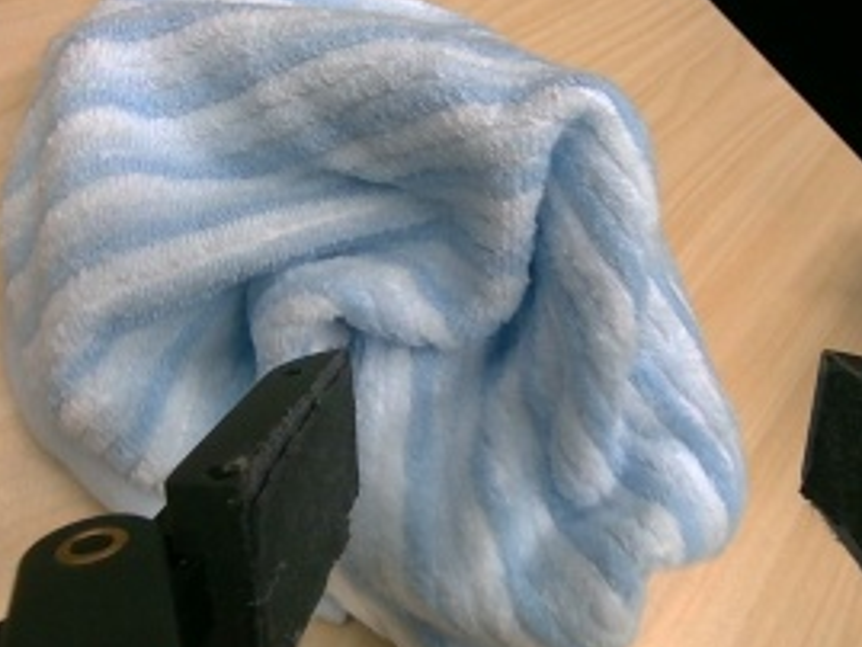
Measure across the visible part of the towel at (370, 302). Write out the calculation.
True size ≈ 18.6 cm
Edges: (37, 99), (734, 524)
Size in the image = √((734 - 37)² + (524 - 99)²) = 816 px
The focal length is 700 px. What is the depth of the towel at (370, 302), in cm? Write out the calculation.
Distance from the camera = focal length × true size / size in the image = 700 × 18.6 / 816 = 16.0 cm
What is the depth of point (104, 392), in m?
0.147
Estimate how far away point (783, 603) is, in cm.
23.8
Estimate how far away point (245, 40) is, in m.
0.156
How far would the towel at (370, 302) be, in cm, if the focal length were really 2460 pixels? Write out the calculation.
Distance from the camera = focal length × true size / size in the image = 2460 × 18.6 / 816 = 56.1 cm
